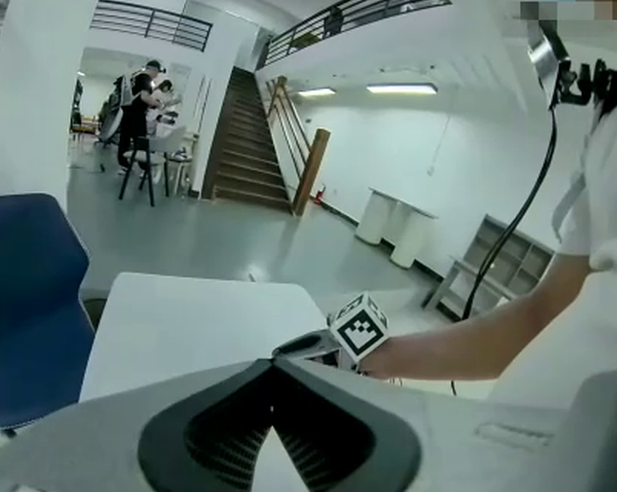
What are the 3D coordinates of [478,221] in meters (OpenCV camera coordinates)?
(2.038, -0.292, 2.523)

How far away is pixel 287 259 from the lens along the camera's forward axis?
6.517 feet

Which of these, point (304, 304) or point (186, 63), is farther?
point (186, 63)

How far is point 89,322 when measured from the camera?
554 millimetres

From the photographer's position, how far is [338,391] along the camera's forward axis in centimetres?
7.8

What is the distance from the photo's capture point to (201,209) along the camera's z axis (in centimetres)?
229.1

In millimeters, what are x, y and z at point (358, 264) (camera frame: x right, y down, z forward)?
(536, 196, 2482)

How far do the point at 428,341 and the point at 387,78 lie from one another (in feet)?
13.723

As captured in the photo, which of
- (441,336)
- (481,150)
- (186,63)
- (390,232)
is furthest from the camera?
(186,63)

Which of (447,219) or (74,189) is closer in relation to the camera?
(74,189)

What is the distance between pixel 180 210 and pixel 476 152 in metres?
3.488

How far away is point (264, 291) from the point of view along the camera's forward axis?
0.742m

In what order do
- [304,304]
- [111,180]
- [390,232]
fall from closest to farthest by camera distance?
1. [304,304]
2. [111,180]
3. [390,232]

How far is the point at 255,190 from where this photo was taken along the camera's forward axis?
3.197 m

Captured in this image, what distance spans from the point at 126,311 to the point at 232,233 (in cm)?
165.0

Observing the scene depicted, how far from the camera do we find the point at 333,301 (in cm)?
167.0

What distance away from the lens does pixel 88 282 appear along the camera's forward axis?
87.6 centimetres

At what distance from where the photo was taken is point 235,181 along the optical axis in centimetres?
301.8

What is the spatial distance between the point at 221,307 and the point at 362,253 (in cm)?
241.8

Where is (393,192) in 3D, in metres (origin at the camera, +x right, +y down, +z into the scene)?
(1.278, -0.797, 3.383)

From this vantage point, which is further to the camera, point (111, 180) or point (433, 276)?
point (433, 276)

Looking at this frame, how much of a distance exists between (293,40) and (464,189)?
14.219 ft

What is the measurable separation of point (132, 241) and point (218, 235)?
0.723 meters
